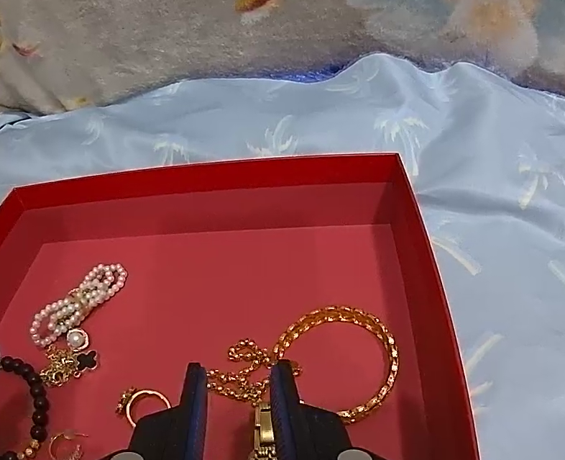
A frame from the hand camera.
A string stretched from pixel (80, 162) to pixel (420, 327) would measure 29 centimetres.
A string stretched from pixel (521, 173) to pixel (242, 59) would measure 26 centimetres.
A string stretched from pixel (314, 66) to pixel (256, 65) would measure 5 centimetres.
Comparing pixel (521, 173) with pixel (314, 66), the nearer to the camera is pixel (521, 173).
Between pixel (135, 393) and pixel (256, 65), the one that lies farther from the camera is pixel (256, 65).
The image puts pixel (420, 327) at a depth of 19 centimetres.
Seen from the camera, pixel (242, 59) lies at a depth of 39 centimetres.
From the lens, pixel (80, 162) is about 34 centimetres away.
